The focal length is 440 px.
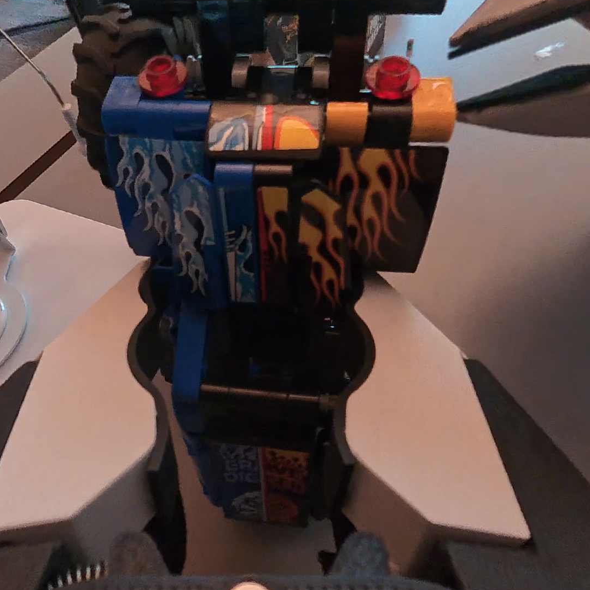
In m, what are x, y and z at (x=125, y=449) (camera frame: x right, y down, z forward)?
(-0.028, 0.026, 0.069)

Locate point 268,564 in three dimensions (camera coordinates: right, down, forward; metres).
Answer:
(-0.012, 0.114, 0.181)

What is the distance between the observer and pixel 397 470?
0.07 meters

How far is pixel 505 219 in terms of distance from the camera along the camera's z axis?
0.28m

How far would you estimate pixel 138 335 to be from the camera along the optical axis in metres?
0.09

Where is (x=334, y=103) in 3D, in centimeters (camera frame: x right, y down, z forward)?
(0.7, -3.9, 9.3)

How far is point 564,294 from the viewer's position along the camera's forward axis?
0.25 m

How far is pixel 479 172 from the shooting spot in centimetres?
30.9

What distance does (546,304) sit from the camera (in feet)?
0.80

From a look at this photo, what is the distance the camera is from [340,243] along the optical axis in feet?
0.34

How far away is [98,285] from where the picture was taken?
275mm

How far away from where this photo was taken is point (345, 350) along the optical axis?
10.8 centimetres
